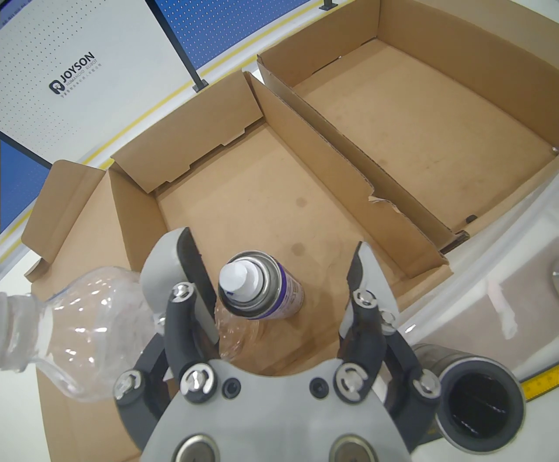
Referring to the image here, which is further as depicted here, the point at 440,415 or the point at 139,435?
the point at 440,415

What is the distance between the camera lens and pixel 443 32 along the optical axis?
0.752 ft

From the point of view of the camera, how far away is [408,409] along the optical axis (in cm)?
6.2

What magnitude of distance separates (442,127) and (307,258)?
22.4 cm

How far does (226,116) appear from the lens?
27.9 cm

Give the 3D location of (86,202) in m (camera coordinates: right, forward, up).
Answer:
(-0.263, 0.279, 0.052)

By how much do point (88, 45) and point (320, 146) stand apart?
217.4cm

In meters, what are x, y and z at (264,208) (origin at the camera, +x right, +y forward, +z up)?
(-0.013, 0.258, 0.039)

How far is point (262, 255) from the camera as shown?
13.1 centimetres

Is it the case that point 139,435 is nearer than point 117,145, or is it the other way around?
point 139,435

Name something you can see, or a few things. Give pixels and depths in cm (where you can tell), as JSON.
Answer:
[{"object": "clear plastic bottle", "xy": [74, 323]}, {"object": "spray can", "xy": [261, 289], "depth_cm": 11.8}]

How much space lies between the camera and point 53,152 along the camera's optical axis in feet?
5.441

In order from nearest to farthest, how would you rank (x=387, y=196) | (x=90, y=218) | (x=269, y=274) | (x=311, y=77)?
(x=269, y=274) → (x=387, y=196) → (x=90, y=218) → (x=311, y=77)

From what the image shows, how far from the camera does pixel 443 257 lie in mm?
136

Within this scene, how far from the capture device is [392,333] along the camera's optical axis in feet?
0.264

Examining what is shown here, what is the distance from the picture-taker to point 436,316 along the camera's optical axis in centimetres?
17.6

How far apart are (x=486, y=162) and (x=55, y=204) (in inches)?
20.98

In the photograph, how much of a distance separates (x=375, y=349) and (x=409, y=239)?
0.120m
